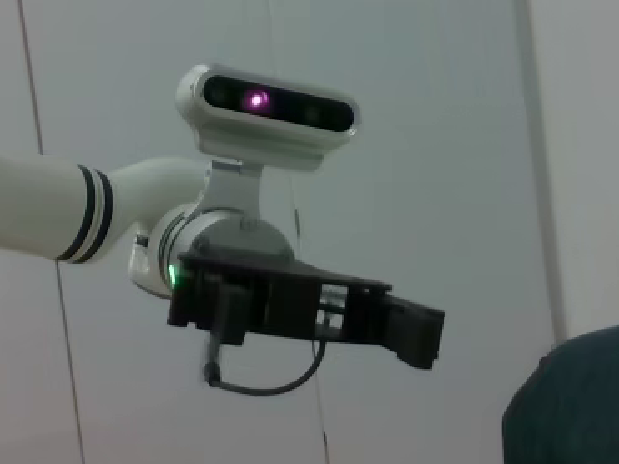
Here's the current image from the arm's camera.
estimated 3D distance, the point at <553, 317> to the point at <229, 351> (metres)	0.50
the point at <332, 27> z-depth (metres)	1.51
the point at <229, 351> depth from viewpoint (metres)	1.58
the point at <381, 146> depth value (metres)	1.53
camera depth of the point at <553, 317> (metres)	1.55
